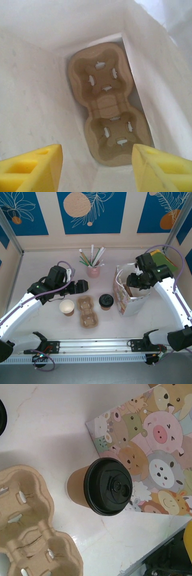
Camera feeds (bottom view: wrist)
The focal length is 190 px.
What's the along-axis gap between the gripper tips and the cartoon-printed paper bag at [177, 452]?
17 centimeters ahead.
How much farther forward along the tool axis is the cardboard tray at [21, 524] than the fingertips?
Something like 14 centimeters.
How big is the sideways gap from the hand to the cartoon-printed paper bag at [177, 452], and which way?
From here, 12 centimeters right.
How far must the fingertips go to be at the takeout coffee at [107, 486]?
Approximately 18 centimeters.
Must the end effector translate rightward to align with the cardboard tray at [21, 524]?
no
